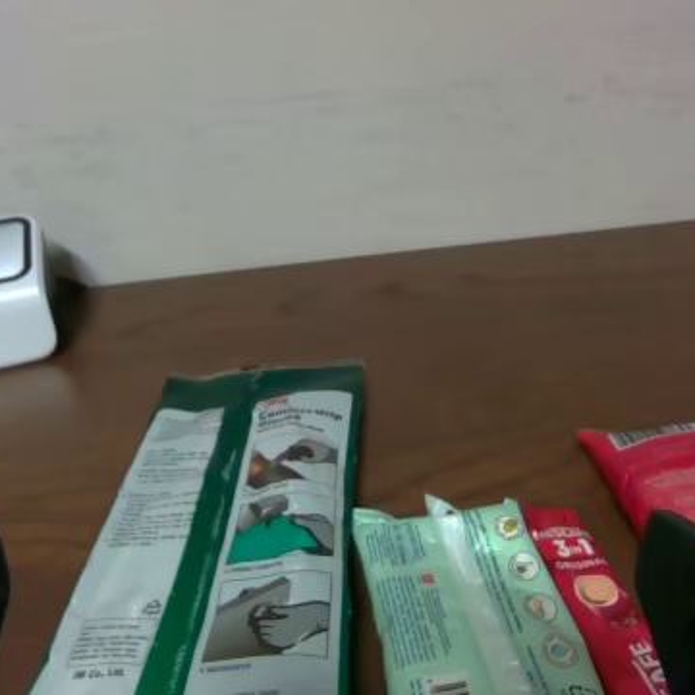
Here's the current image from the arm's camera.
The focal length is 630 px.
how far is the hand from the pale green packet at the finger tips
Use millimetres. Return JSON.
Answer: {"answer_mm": 178}
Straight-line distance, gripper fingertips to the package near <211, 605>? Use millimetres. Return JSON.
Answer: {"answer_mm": 195}
